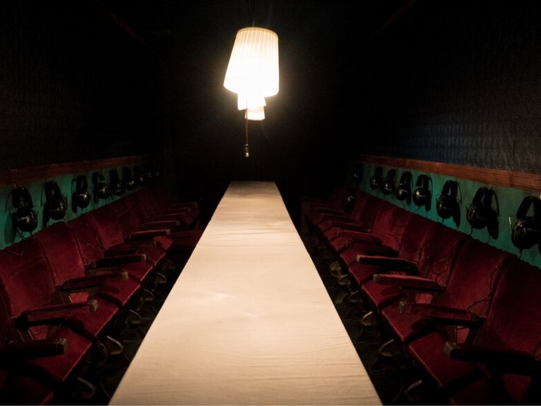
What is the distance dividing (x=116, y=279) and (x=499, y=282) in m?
2.30

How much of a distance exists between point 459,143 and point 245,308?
2860 mm

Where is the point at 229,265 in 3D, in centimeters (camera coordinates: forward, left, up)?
(232, 23, -36)

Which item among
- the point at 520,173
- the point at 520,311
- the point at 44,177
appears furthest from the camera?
the point at 44,177

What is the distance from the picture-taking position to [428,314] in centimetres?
221

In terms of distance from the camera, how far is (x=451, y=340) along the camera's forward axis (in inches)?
98.5

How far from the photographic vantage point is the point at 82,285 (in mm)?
2594

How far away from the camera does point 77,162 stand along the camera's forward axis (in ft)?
13.9

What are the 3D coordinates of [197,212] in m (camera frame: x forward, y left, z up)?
(6.64, 1.18, -0.16)

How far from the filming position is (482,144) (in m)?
3.30

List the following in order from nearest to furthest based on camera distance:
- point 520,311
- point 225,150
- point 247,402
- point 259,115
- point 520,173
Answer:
point 247,402 → point 520,311 → point 520,173 → point 259,115 → point 225,150

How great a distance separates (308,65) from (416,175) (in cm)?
392

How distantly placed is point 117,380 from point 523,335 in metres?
2.43

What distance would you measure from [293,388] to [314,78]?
24.1 ft

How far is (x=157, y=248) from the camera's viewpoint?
161 inches

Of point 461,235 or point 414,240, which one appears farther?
point 414,240

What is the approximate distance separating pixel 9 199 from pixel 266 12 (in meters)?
4.48

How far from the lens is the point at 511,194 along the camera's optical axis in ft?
9.39

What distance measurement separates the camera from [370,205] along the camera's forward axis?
5462 millimetres

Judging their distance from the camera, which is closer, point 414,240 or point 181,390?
point 181,390

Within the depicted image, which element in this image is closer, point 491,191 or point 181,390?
point 181,390

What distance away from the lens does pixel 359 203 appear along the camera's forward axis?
19.4 feet

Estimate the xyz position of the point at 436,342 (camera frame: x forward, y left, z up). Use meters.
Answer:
(2.25, -0.90, -0.76)
